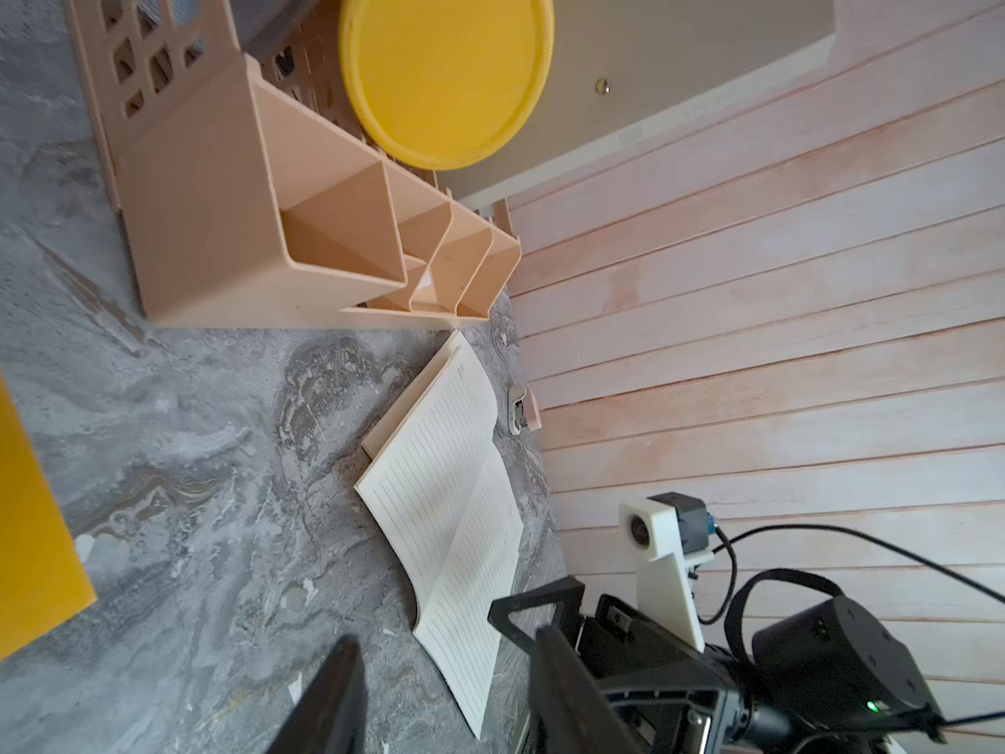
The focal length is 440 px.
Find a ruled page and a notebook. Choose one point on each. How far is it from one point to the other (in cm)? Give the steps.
Ruled page: at (454, 632), depth ~ 38.3 cm
Notebook: at (436, 489), depth ~ 38.4 cm
Offset across the image ~ 11.8 cm
Depth offset = 38.4 - 38.3 = 0.1 cm
Straight-line distance = sqrt(offset across the image**2 + depth offset**2) = sqrt(11.8**2 + 0.1**2) = 11.8 cm
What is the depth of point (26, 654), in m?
0.147
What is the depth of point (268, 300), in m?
0.194
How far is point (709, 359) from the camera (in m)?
0.634
